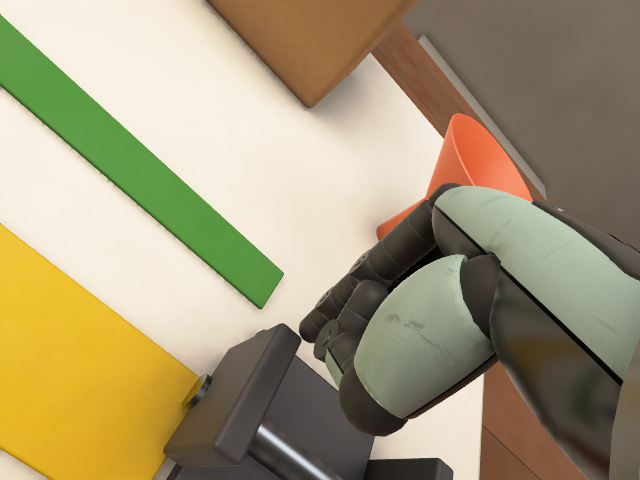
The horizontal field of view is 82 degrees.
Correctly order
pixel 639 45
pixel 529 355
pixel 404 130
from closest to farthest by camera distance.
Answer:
pixel 529 355, pixel 404 130, pixel 639 45

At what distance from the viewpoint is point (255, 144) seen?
0.26 m

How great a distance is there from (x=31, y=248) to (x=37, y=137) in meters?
0.06

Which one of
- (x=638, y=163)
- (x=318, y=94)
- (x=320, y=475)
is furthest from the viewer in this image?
(x=638, y=163)

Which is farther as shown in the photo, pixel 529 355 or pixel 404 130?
pixel 404 130

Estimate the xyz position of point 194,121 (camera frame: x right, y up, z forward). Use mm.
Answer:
(-80, 75, 233)

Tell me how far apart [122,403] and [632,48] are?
185.8cm

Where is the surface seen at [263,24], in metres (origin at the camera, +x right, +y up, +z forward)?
(-0.044, 0.168, 0.286)

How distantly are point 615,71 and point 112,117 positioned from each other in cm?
180.5

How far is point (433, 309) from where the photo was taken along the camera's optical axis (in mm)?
75

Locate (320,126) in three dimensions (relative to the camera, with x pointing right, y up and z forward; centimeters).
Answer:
(0.0, 10.0, 32.2)

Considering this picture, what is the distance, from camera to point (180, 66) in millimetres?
246

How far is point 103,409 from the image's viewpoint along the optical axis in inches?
5.46

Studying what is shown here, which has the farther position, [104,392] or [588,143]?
[588,143]

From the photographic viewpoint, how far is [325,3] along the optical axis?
0.26 metres

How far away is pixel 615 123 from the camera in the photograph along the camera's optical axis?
1.49 meters

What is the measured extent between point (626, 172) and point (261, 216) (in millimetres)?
1930

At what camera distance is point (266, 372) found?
131mm

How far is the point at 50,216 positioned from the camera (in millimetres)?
158

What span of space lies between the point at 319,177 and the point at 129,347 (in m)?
0.18

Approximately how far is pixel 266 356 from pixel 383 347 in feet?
0.21

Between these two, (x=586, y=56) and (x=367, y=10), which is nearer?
(x=367, y=10)

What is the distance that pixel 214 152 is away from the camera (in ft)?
0.76
